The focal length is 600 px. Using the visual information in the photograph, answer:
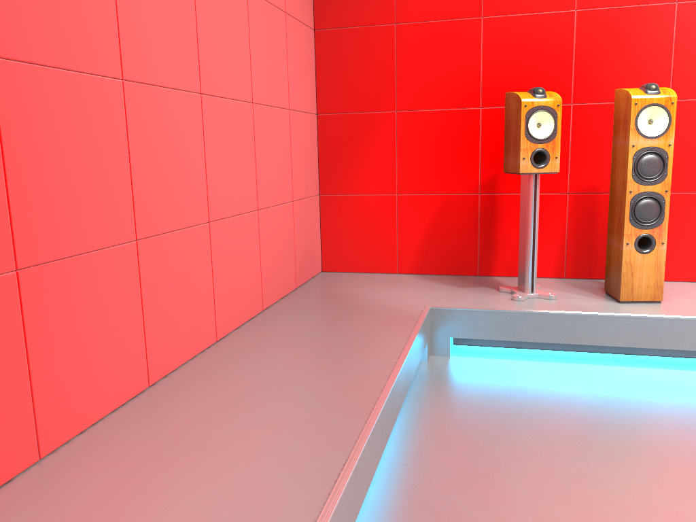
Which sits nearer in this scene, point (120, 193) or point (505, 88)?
point (120, 193)

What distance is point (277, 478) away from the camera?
57.0 inches

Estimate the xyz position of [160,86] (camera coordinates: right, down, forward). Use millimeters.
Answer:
(-641, -596, 2062)

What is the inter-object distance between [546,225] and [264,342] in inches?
75.4

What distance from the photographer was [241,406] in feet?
6.10

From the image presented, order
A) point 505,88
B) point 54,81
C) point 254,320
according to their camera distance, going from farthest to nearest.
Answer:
point 505,88, point 254,320, point 54,81

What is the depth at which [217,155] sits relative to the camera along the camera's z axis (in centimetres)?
248

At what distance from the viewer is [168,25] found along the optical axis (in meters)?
2.09

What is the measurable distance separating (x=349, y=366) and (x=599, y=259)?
199 cm

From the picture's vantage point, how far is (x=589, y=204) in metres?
3.45

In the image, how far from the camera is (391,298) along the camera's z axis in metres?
3.18

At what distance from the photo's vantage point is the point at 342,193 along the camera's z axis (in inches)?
150

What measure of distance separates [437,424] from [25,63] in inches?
69.3

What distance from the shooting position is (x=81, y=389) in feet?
5.58

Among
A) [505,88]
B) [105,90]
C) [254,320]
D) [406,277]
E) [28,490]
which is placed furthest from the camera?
[406,277]

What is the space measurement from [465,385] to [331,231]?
5.12 feet

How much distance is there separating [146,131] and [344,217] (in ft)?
6.44

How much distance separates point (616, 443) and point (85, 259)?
1830 mm

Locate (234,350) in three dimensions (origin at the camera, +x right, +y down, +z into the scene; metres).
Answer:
(-0.45, 0.36, 2.40)

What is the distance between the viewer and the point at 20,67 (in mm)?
1462

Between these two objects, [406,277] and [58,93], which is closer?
[58,93]

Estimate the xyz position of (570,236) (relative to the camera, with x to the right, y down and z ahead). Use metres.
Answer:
(1.30, -0.14, 3.51)

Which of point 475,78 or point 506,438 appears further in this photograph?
point 475,78
